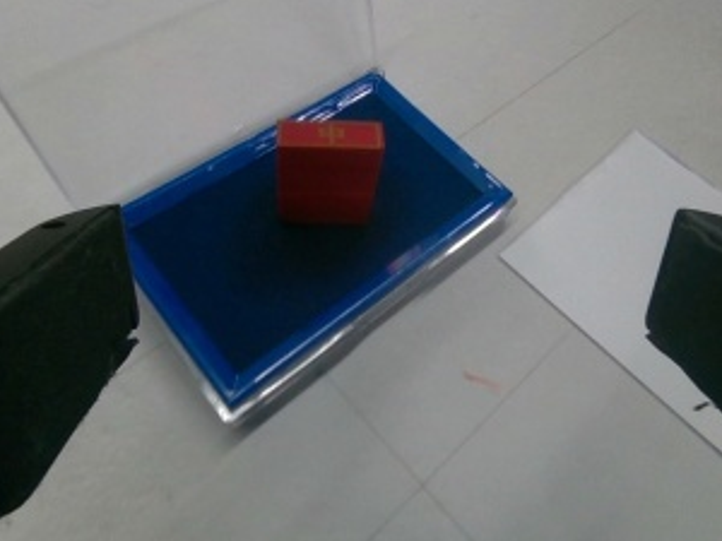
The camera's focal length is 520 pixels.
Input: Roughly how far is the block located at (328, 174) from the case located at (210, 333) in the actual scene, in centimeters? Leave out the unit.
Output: 6.3
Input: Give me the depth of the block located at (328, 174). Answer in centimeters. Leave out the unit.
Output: 16.7
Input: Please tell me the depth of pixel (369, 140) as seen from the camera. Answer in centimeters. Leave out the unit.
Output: 15.9
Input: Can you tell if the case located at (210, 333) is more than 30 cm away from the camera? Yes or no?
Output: No.
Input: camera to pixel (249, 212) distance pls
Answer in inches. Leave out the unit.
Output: 7.5
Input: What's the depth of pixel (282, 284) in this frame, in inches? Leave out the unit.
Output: 7.0
